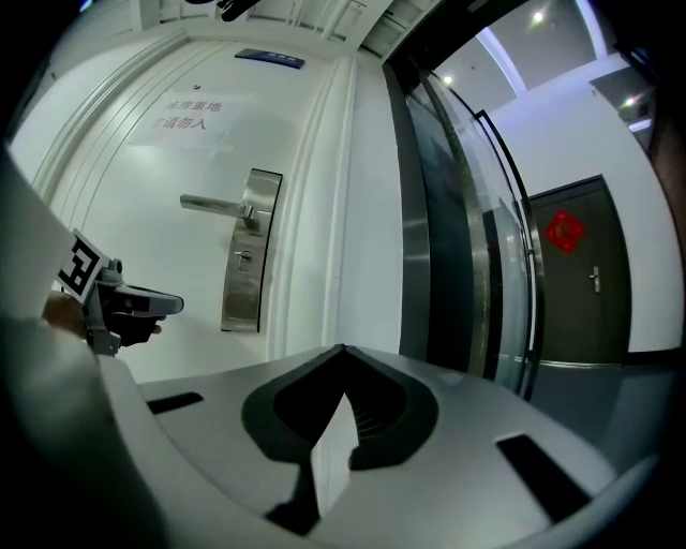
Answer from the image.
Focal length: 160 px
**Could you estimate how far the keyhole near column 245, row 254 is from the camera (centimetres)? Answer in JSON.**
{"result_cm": 26.8}

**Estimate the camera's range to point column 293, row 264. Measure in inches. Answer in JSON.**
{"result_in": 10.9}

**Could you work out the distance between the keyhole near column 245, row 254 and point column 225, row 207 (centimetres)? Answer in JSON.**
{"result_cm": 9.1}

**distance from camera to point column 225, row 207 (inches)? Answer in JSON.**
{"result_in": 8.3}

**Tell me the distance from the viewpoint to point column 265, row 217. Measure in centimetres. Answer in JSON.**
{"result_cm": 29.0}

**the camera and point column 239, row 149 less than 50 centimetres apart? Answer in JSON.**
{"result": true}

